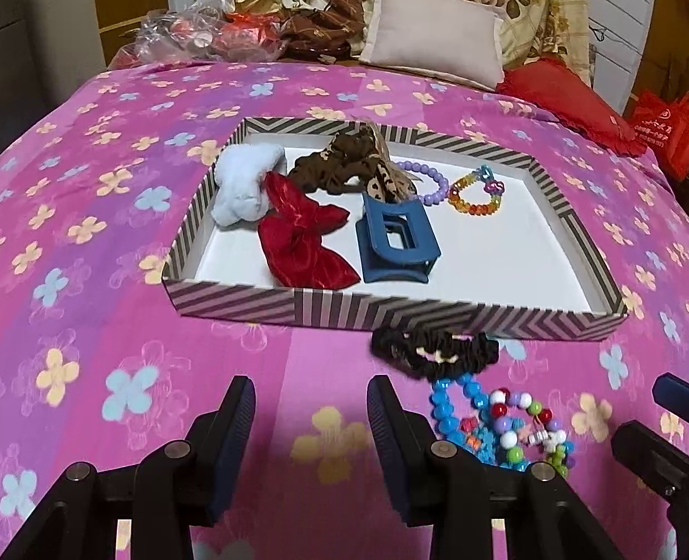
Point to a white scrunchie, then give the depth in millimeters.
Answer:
(245, 190), 232 millimeters

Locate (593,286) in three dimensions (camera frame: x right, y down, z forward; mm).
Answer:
(220, 2, 243)

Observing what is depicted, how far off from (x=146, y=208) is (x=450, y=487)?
31.3 cm

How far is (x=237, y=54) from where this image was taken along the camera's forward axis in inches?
27.21

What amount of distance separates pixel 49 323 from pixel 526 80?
103.5cm

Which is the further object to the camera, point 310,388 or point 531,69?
point 531,69

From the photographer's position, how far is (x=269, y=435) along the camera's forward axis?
16.2 cm

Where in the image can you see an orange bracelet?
[476, 196]

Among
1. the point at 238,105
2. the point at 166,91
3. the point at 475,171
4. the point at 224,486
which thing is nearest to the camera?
the point at 224,486

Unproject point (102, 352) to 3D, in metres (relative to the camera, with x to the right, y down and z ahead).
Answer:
(-0.156, 0.046, 0.177)

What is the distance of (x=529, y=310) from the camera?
0.19 m

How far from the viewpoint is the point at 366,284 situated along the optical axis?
0.23 m

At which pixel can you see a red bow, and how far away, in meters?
(306,240), 0.230 meters

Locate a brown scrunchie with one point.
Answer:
[340, 164]

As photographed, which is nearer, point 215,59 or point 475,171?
point 475,171

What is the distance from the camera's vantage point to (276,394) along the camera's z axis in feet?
0.59

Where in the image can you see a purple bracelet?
[426,181]

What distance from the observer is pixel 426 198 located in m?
0.30

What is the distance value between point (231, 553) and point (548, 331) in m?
0.23

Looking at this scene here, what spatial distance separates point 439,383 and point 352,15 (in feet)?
3.15

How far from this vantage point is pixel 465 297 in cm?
23.6

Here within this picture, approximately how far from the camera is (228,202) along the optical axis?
235 mm
